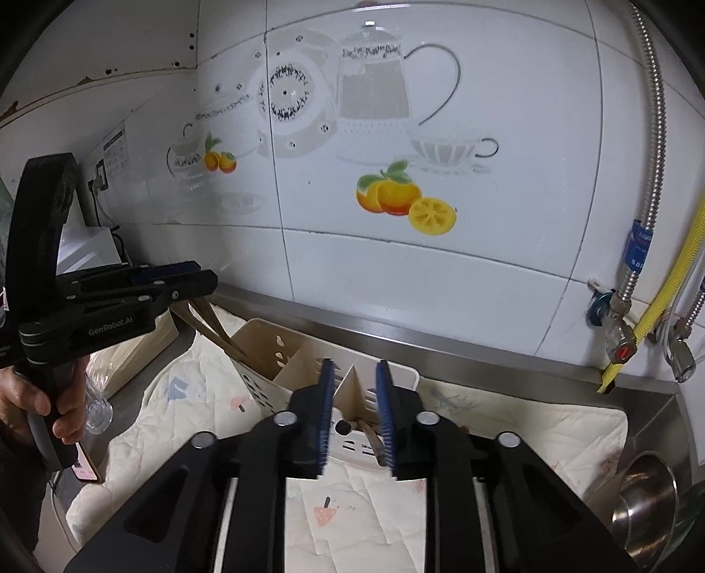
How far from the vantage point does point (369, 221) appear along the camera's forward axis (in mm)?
270

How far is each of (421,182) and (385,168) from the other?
36 mm

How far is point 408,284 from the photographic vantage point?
0.294m

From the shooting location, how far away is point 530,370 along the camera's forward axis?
0.260 meters

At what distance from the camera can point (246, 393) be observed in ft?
1.232

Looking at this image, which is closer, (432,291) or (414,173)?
(414,173)

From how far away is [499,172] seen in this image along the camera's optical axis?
19.1 cm

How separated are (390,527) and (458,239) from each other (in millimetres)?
317

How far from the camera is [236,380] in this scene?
15.40 inches

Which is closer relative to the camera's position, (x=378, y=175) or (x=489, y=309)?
(x=378, y=175)

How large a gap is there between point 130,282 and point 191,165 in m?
0.256

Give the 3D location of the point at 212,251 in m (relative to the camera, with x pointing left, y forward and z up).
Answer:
(0.229, 0.400, 0.078)

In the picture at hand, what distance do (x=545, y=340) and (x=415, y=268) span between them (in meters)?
0.180

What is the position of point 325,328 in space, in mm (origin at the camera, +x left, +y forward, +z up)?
(34, 347, -37)

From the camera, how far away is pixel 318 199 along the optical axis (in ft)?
0.914

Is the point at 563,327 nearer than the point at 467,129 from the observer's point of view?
No

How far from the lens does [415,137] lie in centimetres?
20.4

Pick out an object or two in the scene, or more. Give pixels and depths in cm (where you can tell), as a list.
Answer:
- glass jar [97, 406]
- steel bowl [643, 498]
- yellow hose [654, 315]
- cream slotted utensil holder [260, 335]: 31.0 cm
